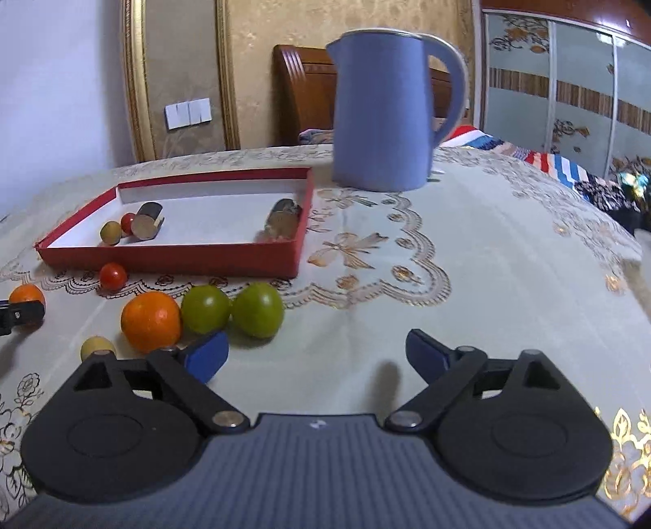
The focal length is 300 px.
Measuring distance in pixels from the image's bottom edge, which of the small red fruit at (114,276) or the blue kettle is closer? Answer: the small red fruit
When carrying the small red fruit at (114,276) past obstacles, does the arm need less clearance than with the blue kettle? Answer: yes
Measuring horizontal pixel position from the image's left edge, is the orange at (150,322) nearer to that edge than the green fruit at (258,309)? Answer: yes
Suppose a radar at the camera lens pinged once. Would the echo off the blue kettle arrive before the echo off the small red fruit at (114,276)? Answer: no
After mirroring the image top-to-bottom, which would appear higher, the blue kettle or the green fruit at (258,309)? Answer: the green fruit
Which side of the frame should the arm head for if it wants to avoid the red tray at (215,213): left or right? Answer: right
